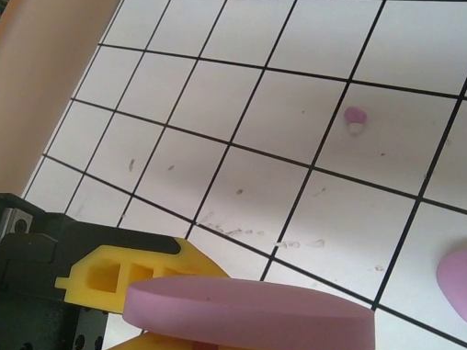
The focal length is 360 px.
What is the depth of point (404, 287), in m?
0.302
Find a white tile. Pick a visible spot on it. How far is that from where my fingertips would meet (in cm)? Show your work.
Where the fingertips would meet: pixel (205, 338), depth: about 9.3 cm
White tile: pixel (292, 107), depth: about 39.6 cm
Ahead = object depth - fingertip depth = 39.6 - 9.3 = 30.3 cm
Right of the fingertips: about 10.2 cm
Down from the fingertips: about -13.9 cm
Distance = sqrt(ahead^2 + right^2 + down^2) = sqrt(30.3^2 + 10.2^2 + (-13.9)^2) = 34.9 cm
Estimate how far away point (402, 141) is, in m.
0.335
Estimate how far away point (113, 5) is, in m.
0.601
